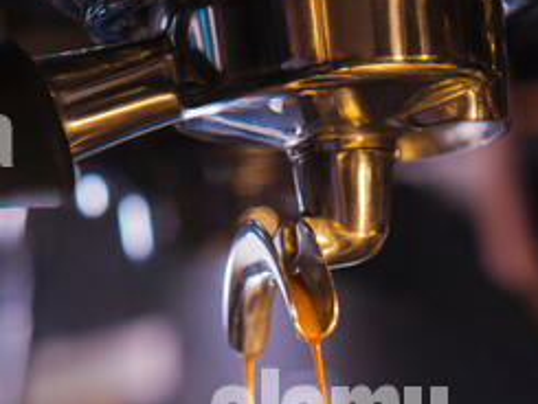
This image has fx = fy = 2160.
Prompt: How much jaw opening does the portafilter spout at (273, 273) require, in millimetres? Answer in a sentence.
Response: The width across the portafilter spout at (273, 273) works out to 21 mm.

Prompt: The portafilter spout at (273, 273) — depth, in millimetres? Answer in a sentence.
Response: The picture puts the portafilter spout at (273, 273) at a depth of 431 mm.

